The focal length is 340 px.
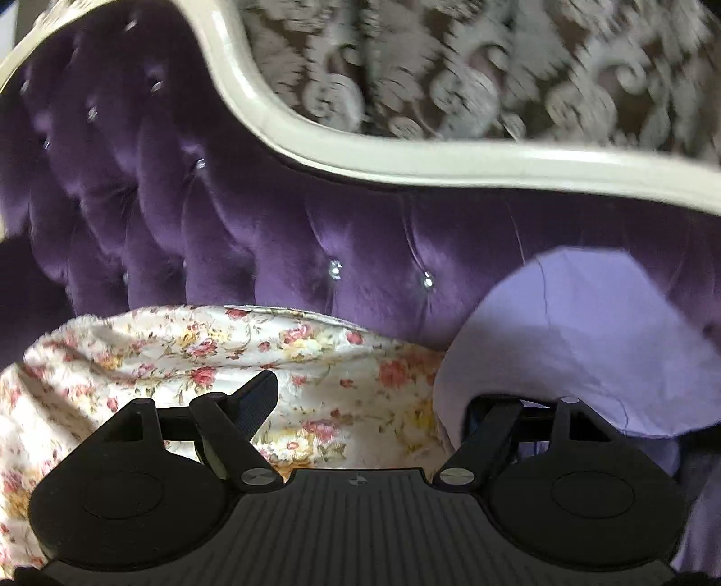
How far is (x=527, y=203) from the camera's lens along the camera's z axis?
0.740 feet

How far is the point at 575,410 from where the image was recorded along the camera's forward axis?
81 millimetres

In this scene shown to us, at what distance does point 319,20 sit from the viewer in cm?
22.0

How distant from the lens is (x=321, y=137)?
11.11 inches

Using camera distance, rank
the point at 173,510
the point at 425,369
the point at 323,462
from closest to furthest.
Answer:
the point at 173,510
the point at 323,462
the point at 425,369

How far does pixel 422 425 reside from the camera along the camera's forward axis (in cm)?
20.2

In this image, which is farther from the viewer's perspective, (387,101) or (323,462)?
(387,101)

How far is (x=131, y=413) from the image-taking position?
0.254 ft

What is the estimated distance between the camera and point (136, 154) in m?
0.28

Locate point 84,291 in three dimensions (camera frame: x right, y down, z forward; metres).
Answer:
(-0.367, -0.009, 0.331)

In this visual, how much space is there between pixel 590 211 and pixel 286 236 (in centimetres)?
26.5

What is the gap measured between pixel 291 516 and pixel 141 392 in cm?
23.3

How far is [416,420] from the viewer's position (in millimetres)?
207

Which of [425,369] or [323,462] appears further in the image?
[425,369]

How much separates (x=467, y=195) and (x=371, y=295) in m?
0.12

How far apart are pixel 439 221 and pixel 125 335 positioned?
13.92 inches

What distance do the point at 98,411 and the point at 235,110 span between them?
1.006 feet

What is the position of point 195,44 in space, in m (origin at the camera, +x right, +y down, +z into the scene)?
(-0.177, -0.275, 0.247)

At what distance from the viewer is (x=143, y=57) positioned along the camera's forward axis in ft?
0.78

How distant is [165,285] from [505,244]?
1.180 ft

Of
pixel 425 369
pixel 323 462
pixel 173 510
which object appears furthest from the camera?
pixel 425 369

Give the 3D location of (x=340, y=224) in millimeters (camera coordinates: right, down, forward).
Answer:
(-17, -65, 289)
